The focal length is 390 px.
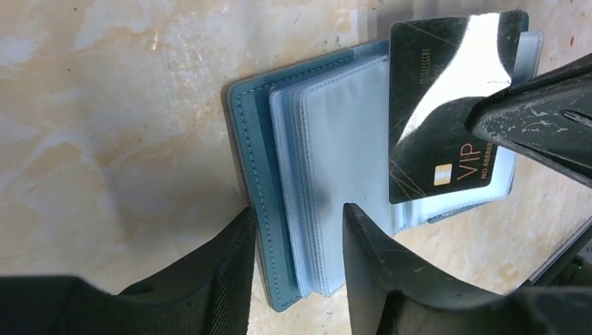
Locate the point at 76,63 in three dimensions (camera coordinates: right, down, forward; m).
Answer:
(-0.058, -0.028, 0.104)

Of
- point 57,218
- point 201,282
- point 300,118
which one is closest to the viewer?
point 201,282

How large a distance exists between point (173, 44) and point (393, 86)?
0.09 m

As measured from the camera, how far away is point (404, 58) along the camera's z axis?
0.16m

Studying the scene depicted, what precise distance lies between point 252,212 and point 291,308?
0.07 meters

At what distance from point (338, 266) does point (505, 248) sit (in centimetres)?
22.0

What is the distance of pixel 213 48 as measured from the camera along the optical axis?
12.5 centimetres

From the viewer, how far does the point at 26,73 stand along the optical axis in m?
0.10

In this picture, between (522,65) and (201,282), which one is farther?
(522,65)

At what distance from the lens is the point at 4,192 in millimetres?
103

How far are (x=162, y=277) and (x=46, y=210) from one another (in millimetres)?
51

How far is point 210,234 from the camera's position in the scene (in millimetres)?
145

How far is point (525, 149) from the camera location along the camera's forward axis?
0.17 m

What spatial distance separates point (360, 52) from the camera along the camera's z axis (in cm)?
15.9

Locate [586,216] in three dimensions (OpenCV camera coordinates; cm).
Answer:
(34.3, 5.8, 45.7)

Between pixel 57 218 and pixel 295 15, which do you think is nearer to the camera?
pixel 57 218

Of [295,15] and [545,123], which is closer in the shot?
[295,15]

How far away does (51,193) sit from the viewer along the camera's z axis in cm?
10.9

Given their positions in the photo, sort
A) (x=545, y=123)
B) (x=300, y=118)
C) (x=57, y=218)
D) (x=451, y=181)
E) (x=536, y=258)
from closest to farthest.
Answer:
(x=57, y=218), (x=300, y=118), (x=545, y=123), (x=451, y=181), (x=536, y=258)

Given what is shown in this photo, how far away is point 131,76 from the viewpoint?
11.3 centimetres

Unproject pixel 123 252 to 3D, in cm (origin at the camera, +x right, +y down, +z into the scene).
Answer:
(-5.6, 2.7, 12.7)

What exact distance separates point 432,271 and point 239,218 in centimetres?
6.5

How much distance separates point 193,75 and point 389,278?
0.09 metres
